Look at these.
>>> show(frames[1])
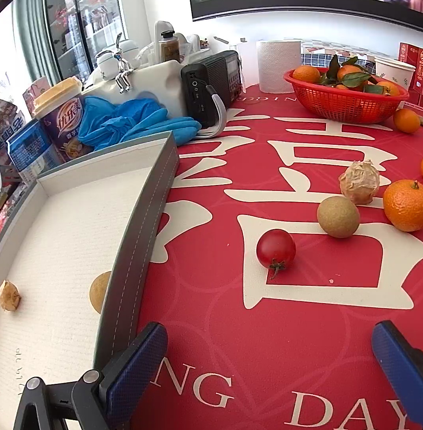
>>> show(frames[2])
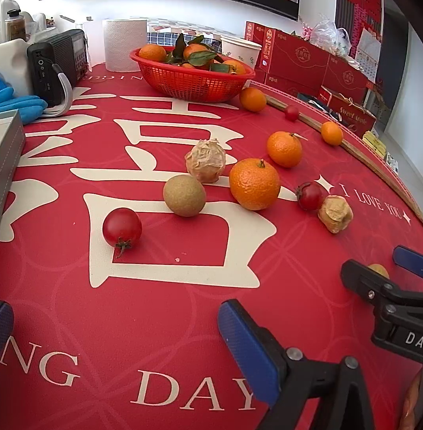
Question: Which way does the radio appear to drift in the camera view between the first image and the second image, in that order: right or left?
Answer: left

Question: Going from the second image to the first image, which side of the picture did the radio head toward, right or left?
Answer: right

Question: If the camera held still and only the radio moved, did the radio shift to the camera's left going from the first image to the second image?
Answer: yes

